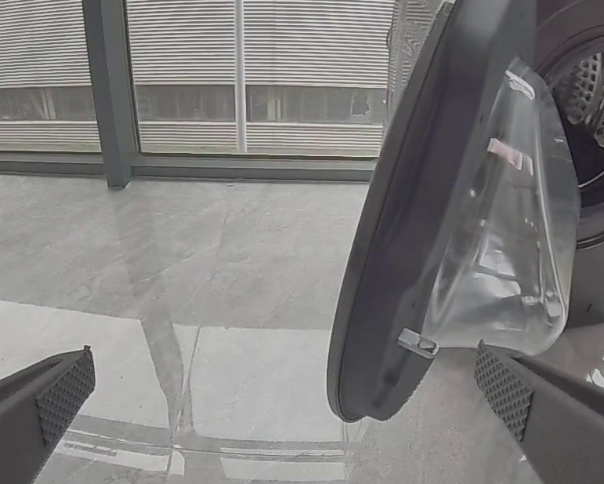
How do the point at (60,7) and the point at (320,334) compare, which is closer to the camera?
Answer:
The point at (320,334).
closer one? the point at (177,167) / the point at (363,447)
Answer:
The point at (363,447).
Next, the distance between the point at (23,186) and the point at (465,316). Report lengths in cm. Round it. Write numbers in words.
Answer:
One hundred forty-seven centimetres.
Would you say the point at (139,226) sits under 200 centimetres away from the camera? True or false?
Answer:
True.
